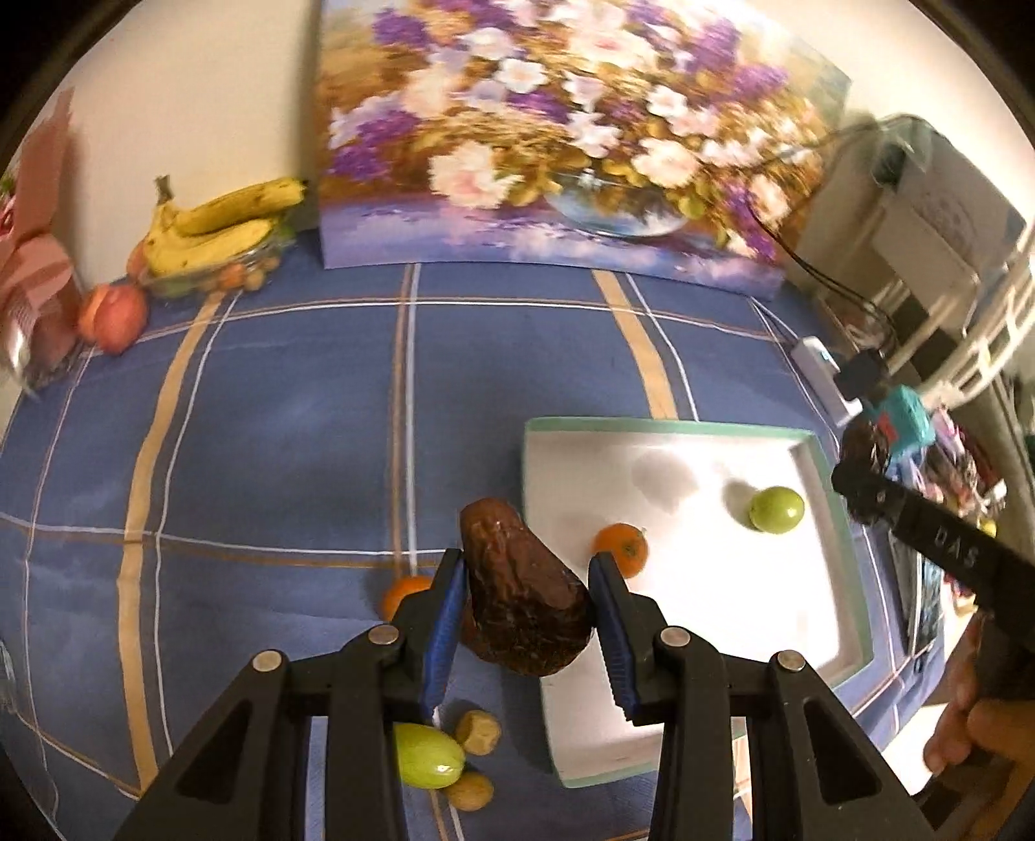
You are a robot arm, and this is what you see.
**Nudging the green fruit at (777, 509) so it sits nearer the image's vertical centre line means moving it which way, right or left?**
left

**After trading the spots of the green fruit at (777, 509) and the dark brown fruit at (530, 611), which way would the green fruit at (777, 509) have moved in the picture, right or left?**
left

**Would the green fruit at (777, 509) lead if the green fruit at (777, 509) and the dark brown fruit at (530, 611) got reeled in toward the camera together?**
no

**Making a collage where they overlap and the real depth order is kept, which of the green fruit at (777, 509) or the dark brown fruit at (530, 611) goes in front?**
the dark brown fruit

